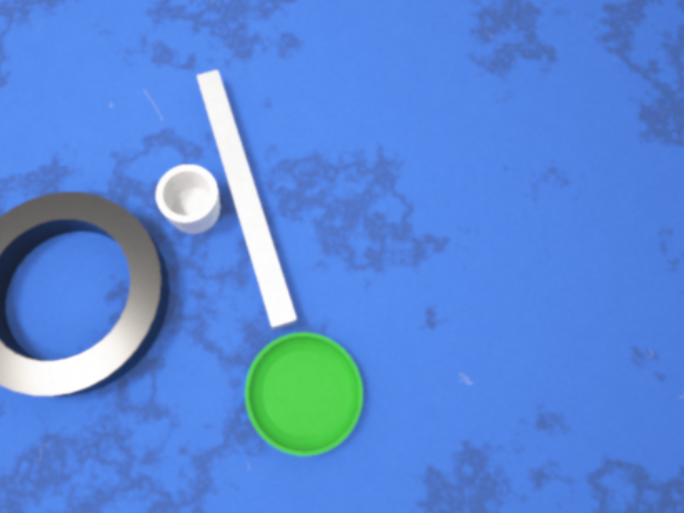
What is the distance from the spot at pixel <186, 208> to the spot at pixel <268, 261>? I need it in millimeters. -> 60
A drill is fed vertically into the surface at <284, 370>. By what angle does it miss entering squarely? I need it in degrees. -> 0
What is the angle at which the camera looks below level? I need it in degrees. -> 74
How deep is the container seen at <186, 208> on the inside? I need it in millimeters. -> 24
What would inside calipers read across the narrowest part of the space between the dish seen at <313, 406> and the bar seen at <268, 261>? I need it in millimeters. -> 6
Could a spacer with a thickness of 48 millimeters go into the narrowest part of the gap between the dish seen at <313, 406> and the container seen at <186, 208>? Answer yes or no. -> Yes.
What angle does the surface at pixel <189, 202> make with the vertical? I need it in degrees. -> 90
